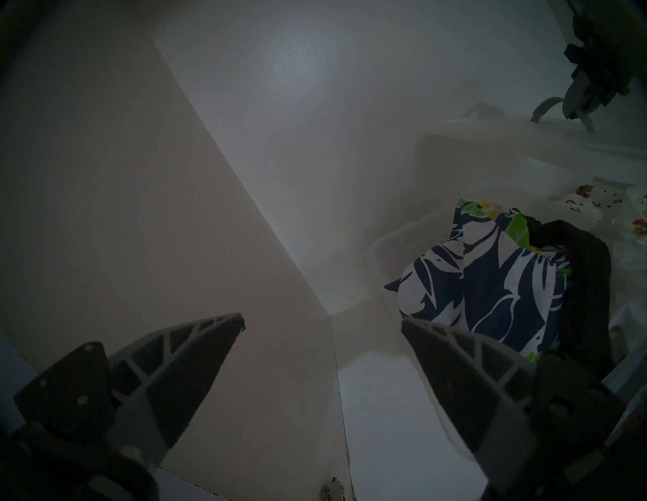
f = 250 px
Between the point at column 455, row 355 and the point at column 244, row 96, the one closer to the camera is the point at column 455, row 355.
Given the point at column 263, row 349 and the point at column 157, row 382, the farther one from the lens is the point at column 263, row 349.
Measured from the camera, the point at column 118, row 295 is 6.7 in away.
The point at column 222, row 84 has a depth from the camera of 17.9 in.
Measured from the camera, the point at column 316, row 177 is 21.6 in away.
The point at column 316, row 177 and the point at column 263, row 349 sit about 14.9 in from each other.
